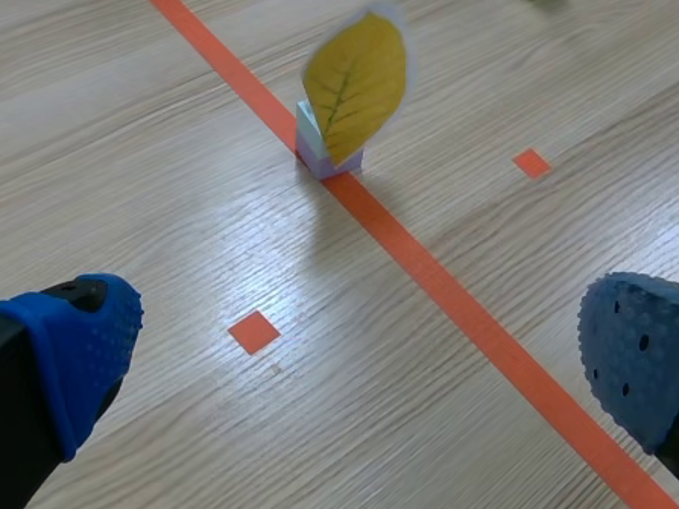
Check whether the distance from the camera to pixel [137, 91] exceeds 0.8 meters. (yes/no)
no
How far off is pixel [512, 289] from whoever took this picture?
about 34.3 centimeters
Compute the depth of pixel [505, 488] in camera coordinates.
about 28.1 centimeters
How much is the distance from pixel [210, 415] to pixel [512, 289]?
about 18.0 centimeters
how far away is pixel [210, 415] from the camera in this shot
about 28.7 centimeters
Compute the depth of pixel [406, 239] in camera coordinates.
about 35.6 centimeters
